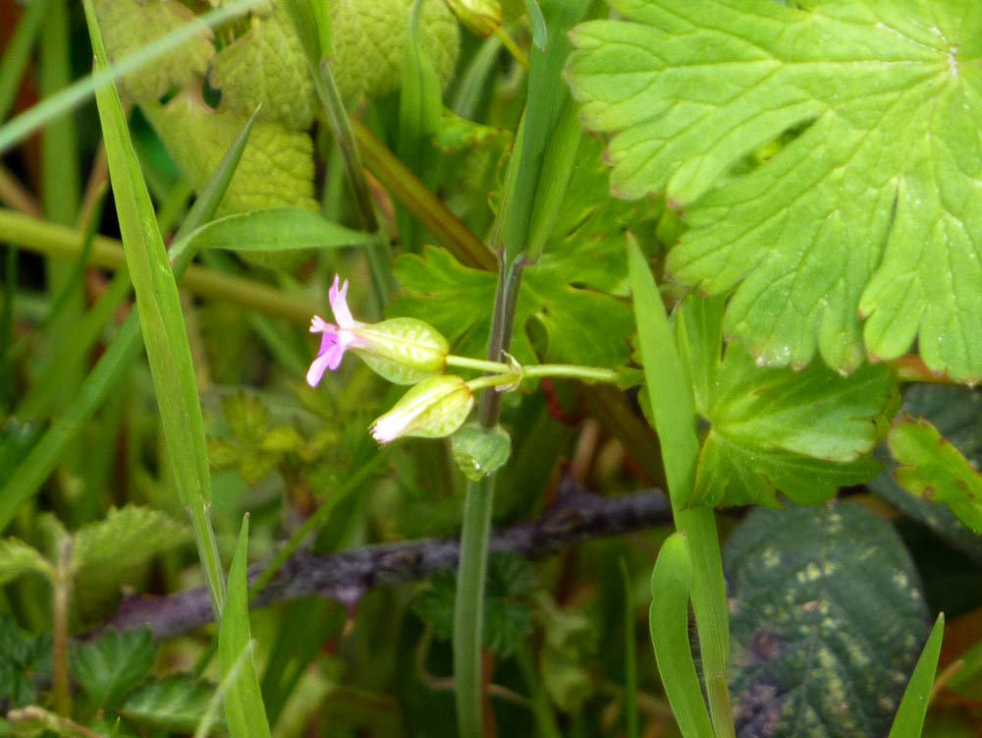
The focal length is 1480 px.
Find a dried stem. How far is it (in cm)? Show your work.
Position in the image: (408, 559)
Edge pixels: (105, 626), (667, 504)
Size in the image = sqrt((667 - 105)^2 + (626 - 504)^2) = 575 px
Actual size ≈ 5.8 cm
Distance = focal length * actual size / size in the image = 1480 * 5.8 / 575 = 14.9 cm
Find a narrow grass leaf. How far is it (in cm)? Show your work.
Position in the image: (276, 231)
Edge pixels: (195, 231), (370, 235)
Size in the image = sqrt((370 - 195)^2 + (235 - 231)^2) = 175 px
Actual size ≈ 1.5 cm
Distance = focal length * actual size / size in the image = 1480 * 1.5 / 175 = 12.7 cm
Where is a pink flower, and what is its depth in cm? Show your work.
Position in the image: (377, 344)
Edge pixels: (310, 329), (446, 358)
Size in the image = sqrt((446 - 310)^2 + (358 - 329)^2) = 139 px
Actual size ≈ 1.1 cm
Distance = focal length * actual size / size in the image = 1480 * 1.1 / 139 = 11.7 cm
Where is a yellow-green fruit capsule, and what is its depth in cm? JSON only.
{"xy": [427, 411], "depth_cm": 11.1}
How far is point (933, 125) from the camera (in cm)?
12.1
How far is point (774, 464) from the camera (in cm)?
12.1
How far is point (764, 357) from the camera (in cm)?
12.0
